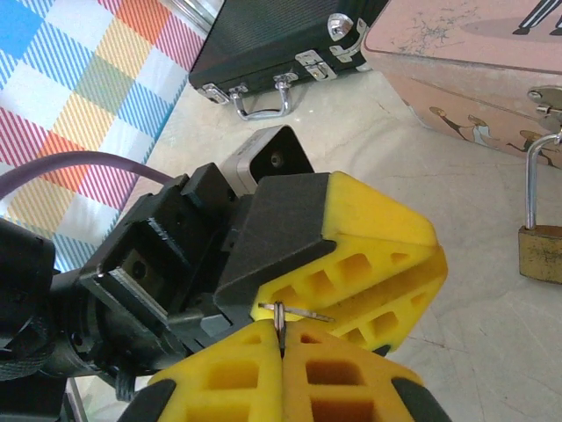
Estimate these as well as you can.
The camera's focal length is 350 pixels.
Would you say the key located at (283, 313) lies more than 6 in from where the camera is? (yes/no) No.
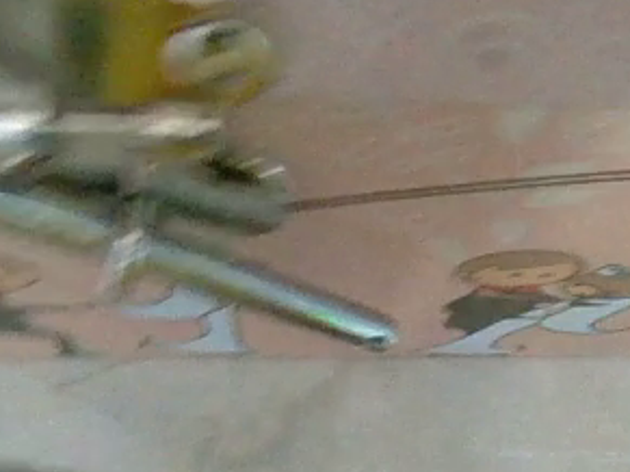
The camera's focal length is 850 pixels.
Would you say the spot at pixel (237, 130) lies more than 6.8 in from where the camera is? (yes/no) No.
